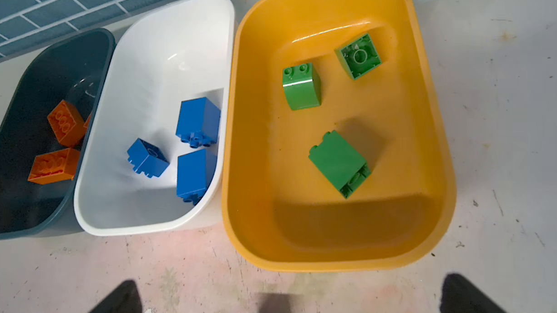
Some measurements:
- If paper is unrolled rightward across the image from beyond both, which of the blue block at pixel <148, 158> or the green lego at pixel <336, 158> vanishes under it first?
- the blue block
- If this photo were rotated a quarter turn counterclockwise, would the green lego at pixel <336, 158> end up below or above the blue block at pixel <148, 158>?
- above
